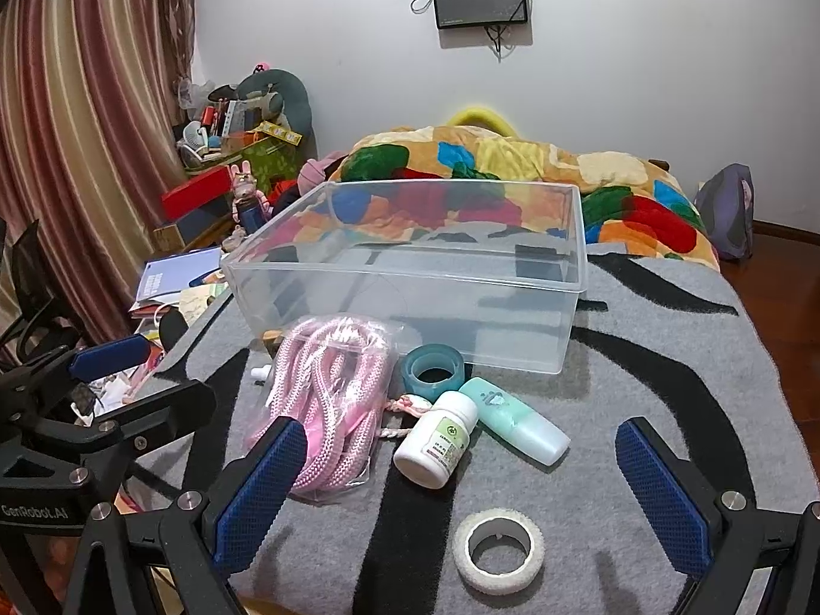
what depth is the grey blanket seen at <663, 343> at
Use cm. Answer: Roughly 23.6cm.
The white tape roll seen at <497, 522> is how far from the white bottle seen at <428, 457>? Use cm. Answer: About 4.4cm apart.
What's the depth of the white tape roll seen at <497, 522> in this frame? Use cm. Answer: Roughly 14.2cm.
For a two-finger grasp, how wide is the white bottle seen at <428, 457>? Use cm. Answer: I'd say 2.7cm.
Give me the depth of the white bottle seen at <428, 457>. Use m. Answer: Its depth is about 0.163m.
